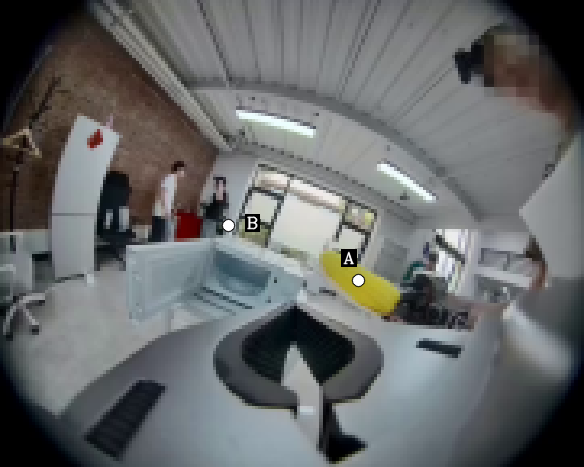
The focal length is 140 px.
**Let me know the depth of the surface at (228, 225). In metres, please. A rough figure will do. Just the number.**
3.4

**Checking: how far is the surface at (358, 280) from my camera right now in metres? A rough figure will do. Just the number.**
0.2

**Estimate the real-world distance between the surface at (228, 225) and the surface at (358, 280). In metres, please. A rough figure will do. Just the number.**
3.7

